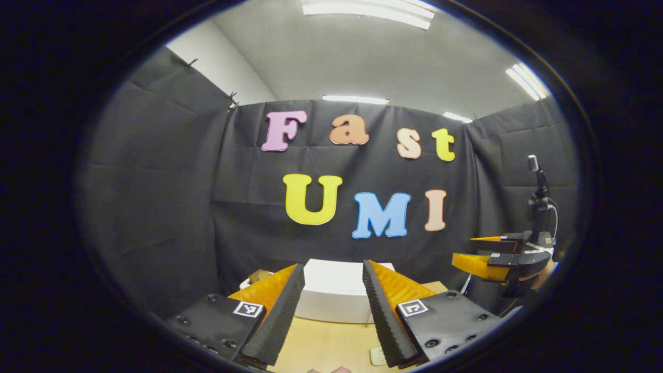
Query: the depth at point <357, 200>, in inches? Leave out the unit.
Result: 38.8
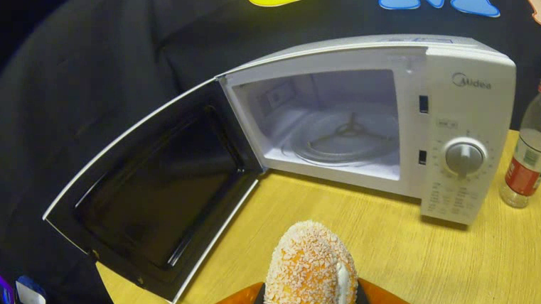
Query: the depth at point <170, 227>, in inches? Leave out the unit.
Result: 11.7
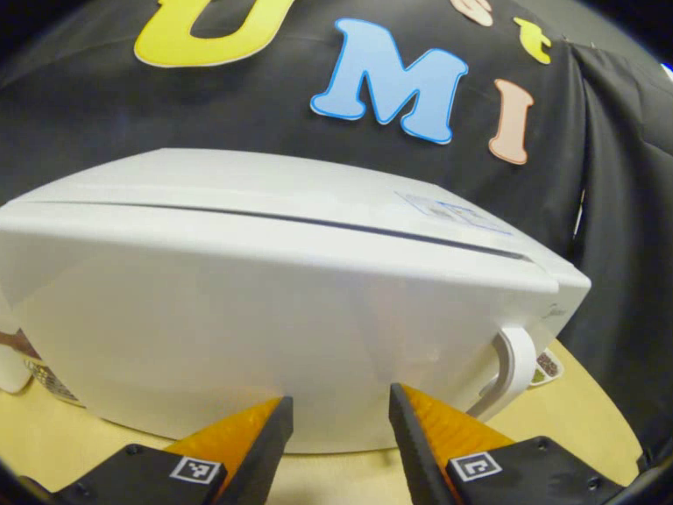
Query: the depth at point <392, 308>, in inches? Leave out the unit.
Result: 4.6
